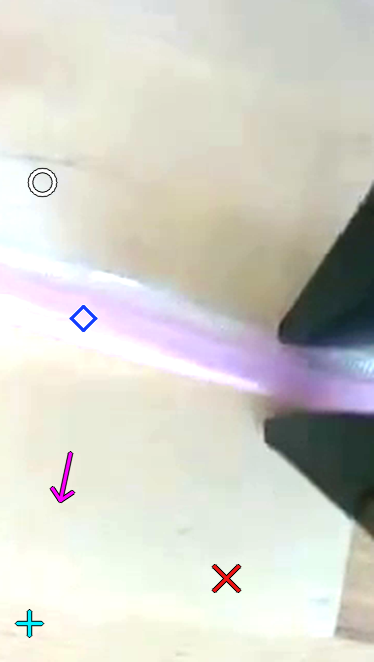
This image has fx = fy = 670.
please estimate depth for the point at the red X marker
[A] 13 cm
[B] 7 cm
B
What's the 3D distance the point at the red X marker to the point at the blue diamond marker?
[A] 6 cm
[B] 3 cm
B
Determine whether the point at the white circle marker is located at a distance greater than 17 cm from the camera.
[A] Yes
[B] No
B
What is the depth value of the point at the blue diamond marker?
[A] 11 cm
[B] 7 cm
B
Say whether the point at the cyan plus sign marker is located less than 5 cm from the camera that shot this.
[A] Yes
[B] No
B
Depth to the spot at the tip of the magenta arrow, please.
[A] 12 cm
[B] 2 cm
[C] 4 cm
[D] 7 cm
D
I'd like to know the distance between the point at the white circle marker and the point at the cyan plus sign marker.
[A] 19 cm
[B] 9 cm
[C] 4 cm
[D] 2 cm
C
